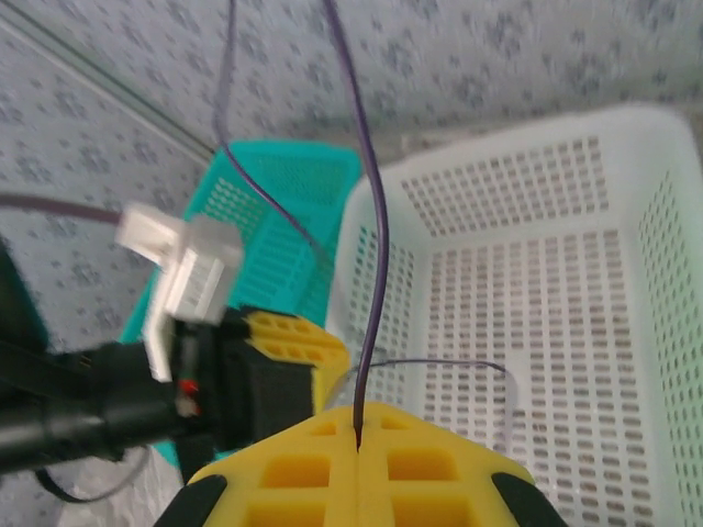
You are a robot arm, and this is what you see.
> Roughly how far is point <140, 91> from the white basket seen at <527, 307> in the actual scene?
About 685 mm
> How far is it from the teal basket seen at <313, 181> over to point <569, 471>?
About 392 mm
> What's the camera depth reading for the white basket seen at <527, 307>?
About 378 mm
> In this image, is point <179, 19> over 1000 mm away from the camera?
No
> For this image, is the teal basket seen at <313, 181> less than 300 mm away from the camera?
No
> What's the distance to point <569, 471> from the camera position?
About 317 mm
